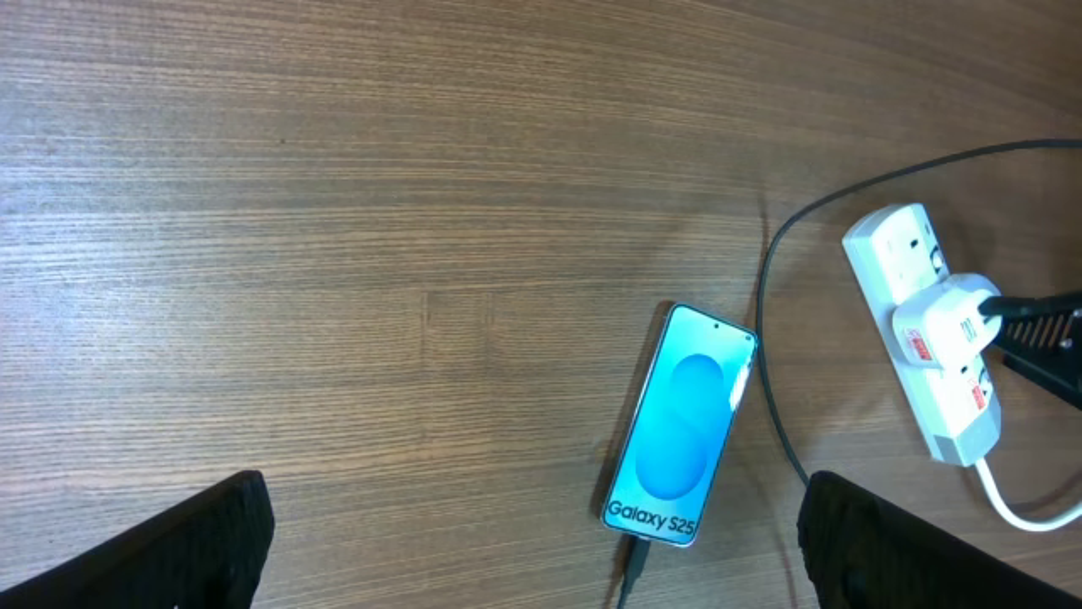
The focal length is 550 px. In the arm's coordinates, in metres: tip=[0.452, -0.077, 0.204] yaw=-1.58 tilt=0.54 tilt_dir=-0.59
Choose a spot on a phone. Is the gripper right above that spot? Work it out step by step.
Phone: at (704, 354)
Spot straight below the gripper: (418, 361)
Error right in the image ≈ 0.178 m
Error up in the image ≈ 0.000 m
Image right, in the arm's axes = (cos(yaw), sin(yaw)) = (cos(-1.58), sin(-1.58)) = (-0.009, -1.000)
Image up, in the arm's axes = (-sin(yaw), cos(yaw)) = (1.000, -0.009)
Move = error right · image right + error up · image up = 0.178 · (-0.009, -1.000) + 0.000 · (1.000, -0.009) = (-0.002, -0.178) m
Goal = tip + move = (0.452, -0.077) + (-0.002, -0.178) = (0.450, -0.255) m
Length of the move = √((-0.002)² + (-0.178)²) = 0.178 m
Lined up (within 0.02 m)? 0.178 ≥ 0.02, so no
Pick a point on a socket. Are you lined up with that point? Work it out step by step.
Socket: at (891, 244)
Spot straight below the gripper: (418, 361)
Error right in the image ≈ 0.316 m
Error up in the image ≈ 0.074 m
Image right, in the arm's axes = (cos(yaw), sin(yaw)) = (cos(-1.58), sin(-1.58)) = (-0.009, -1.000)
Image up, in the arm's axes = (-sin(yaw), cos(yaw)) = (1.000, -0.009)
Move = error right · image right + error up · image up = 0.316 · (-0.009, -1.000) + 0.074 · (1.000, -0.009) = (0.071, -0.317) m
Goal = tip + move = (0.452, -0.077) + (0.071, -0.317) = (0.523, -0.394) m
Length of the move = √(0.071² + (-0.317)²) = 0.325 m
Lined up (within 0.02 m)? 0.325 ≥ 0.02, so no
